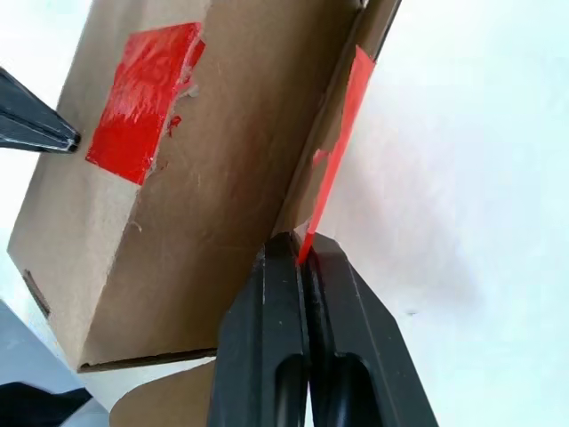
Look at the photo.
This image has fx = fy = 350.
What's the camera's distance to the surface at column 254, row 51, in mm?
101 mm
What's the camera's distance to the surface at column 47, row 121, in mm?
123 mm
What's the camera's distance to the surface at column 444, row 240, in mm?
130 mm
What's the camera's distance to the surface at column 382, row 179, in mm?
144 mm
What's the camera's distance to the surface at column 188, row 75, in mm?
90 mm
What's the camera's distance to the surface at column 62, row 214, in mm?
122 mm
